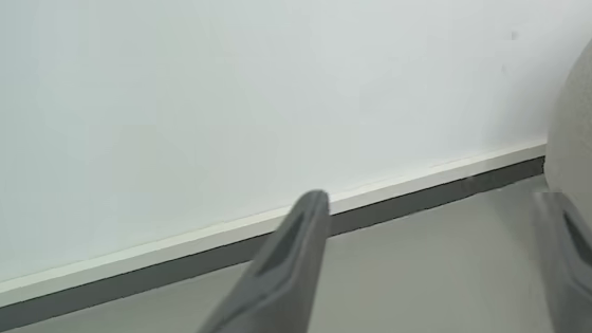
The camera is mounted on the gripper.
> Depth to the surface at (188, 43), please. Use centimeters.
about 54.5 cm
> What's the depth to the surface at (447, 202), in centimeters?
about 73.9 cm
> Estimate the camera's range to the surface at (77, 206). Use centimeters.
about 61.6 cm
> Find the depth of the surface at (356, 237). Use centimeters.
about 71.6 cm
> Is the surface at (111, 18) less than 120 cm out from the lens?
yes
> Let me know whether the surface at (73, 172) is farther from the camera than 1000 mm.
no
